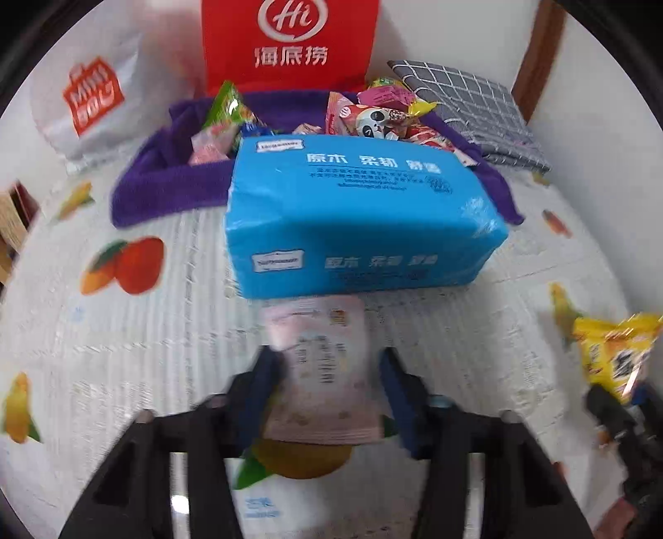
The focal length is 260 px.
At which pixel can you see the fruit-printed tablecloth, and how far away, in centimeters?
(124, 331), 11.9 centimeters

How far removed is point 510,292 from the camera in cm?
16.4

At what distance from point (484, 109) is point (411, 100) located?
0.896ft

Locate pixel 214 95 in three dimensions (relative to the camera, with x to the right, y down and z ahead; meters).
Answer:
(-0.153, -0.262, 0.248)

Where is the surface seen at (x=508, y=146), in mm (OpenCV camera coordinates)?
(294, -229, 285)

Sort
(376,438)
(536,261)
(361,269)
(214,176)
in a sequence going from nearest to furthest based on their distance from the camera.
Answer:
1. (376,438)
2. (361,269)
3. (214,176)
4. (536,261)

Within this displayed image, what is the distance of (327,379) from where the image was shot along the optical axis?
0.12 m

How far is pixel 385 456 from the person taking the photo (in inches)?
3.97

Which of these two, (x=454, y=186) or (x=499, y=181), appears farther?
(x=499, y=181)

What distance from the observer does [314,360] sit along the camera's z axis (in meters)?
0.12

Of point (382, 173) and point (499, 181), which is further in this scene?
point (499, 181)

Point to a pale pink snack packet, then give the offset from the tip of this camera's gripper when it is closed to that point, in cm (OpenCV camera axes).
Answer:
(321, 373), offset (-0.2, 0.7, -0.9)

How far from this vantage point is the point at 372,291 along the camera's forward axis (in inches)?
5.88

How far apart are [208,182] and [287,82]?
0.741 ft

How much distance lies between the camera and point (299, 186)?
0.352 ft

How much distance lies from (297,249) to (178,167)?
124mm

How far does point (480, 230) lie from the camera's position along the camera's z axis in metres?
0.12

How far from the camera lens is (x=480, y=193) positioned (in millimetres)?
125

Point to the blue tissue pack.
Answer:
[356,219]

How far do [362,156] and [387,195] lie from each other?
0.03m
